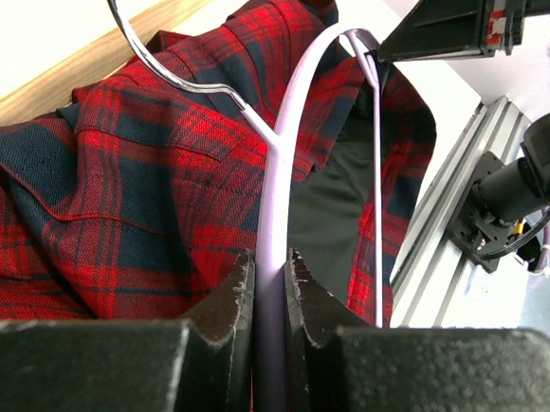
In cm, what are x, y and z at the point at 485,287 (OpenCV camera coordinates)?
(22.5, 8.7, 40.2)

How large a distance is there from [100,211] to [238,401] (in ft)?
0.506

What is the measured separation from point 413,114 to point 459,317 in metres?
0.203

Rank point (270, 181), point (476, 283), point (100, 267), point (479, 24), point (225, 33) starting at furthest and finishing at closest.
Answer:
point (476, 283)
point (225, 33)
point (479, 24)
point (100, 267)
point (270, 181)

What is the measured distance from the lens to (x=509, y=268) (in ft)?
1.435

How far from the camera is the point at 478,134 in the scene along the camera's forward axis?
59.0 cm

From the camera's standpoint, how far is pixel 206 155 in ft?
0.688

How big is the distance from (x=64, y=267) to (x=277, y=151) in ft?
0.400

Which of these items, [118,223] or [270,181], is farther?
[118,223]

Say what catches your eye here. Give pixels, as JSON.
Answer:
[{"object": "hanger", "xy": [274, 189]}]

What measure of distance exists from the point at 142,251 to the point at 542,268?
1.581 feet

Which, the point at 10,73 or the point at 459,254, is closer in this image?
the point at 10,73

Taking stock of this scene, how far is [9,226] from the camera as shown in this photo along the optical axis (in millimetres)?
204

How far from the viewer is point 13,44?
226 mm

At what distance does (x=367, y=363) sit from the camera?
35 millimetres

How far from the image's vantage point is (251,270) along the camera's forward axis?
122 millimetres

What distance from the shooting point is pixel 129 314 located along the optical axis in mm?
190

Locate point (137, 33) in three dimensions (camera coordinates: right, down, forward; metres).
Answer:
(-0.112, -0.141, 0.308)
